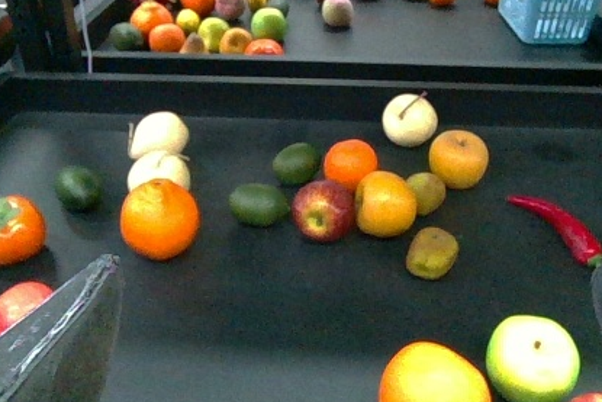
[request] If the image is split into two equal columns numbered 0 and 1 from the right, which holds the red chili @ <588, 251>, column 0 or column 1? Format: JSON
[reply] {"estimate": "column 0"}
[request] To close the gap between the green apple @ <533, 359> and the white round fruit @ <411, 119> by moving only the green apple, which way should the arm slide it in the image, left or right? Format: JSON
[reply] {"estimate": "left"}
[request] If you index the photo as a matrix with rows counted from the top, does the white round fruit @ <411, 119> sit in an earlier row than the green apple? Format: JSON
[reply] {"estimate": "yes"}
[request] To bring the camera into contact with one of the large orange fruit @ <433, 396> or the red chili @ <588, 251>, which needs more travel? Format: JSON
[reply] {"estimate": "the red chili"}
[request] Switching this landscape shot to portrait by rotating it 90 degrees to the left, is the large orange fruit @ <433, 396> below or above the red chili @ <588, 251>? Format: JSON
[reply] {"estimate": "below"}
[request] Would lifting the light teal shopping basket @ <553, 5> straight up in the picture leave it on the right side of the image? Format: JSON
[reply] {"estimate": "yes"}
